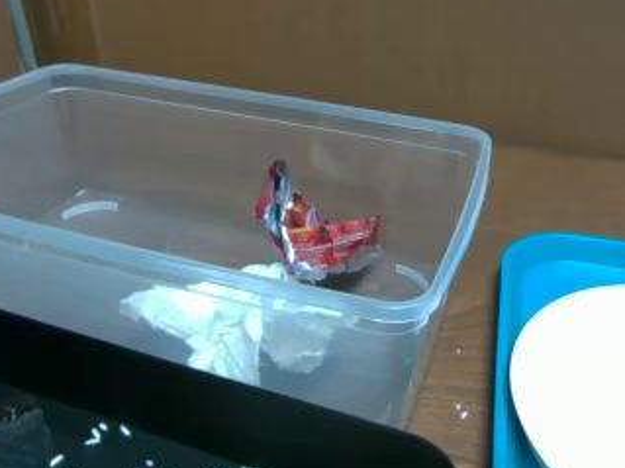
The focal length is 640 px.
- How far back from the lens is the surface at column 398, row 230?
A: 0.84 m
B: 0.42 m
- B
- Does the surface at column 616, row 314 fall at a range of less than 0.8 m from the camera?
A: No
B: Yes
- B
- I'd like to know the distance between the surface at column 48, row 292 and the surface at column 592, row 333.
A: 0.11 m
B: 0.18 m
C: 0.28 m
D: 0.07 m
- C
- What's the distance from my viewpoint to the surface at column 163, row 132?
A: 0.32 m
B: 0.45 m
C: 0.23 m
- B
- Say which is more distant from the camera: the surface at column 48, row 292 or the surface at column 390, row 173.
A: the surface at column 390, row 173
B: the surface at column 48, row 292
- A
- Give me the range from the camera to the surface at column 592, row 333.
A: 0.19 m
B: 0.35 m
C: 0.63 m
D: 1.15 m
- B
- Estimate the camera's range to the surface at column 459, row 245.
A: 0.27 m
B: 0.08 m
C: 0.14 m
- A
